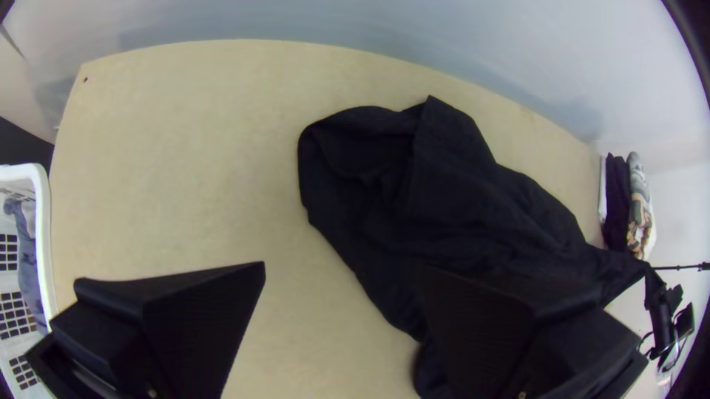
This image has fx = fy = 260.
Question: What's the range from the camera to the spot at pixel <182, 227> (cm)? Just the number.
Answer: 17.0

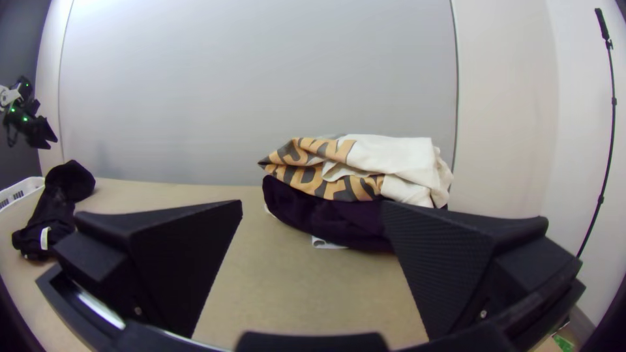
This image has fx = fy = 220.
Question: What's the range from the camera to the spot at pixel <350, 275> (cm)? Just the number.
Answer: 25.3

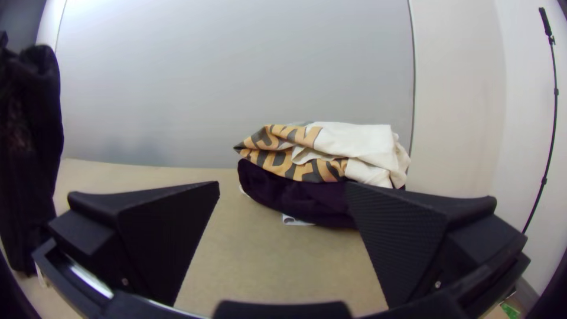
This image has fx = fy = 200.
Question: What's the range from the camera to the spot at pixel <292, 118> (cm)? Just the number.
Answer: 67.1

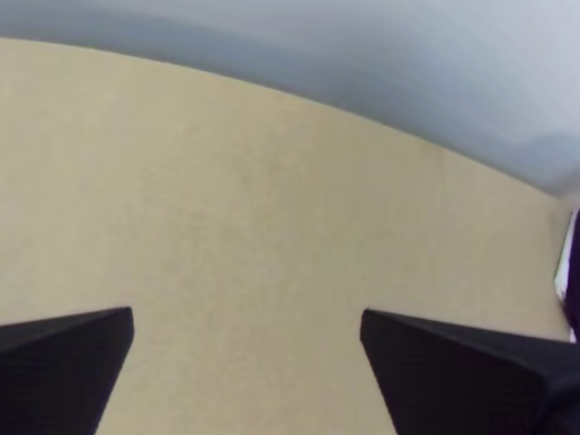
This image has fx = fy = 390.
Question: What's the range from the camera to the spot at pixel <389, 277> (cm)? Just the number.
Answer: 39.8

